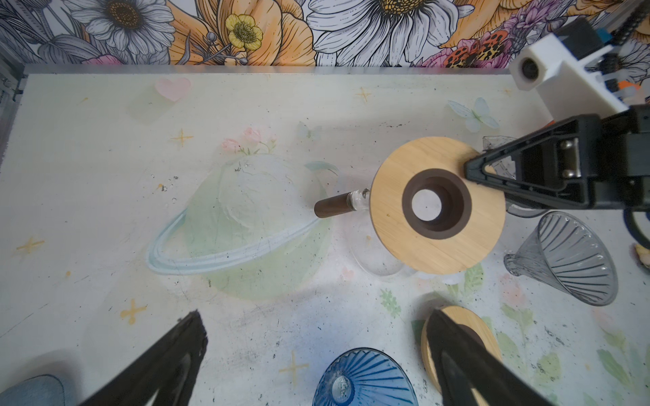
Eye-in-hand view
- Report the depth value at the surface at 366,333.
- Around 28.4 cm.
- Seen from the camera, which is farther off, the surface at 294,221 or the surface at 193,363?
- The surface at 294,221 sits farther back.
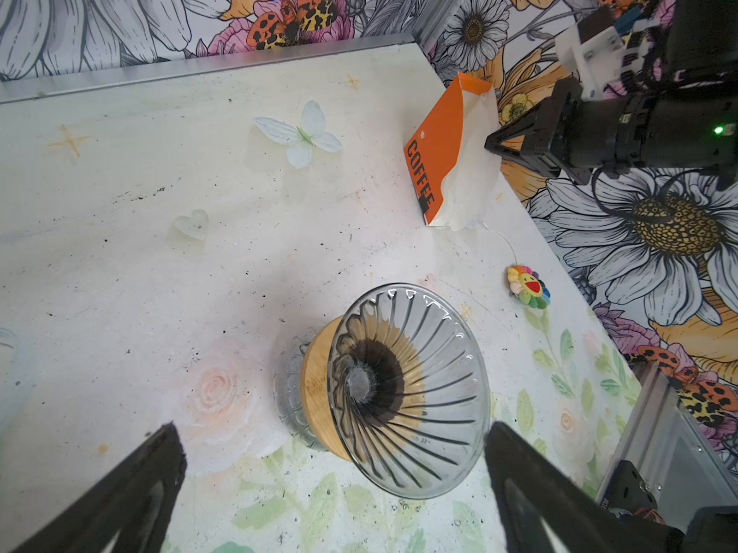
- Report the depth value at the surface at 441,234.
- Around 47.4 cm.
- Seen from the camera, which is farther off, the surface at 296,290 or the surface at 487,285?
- The surface at 487,285 sits farther back.
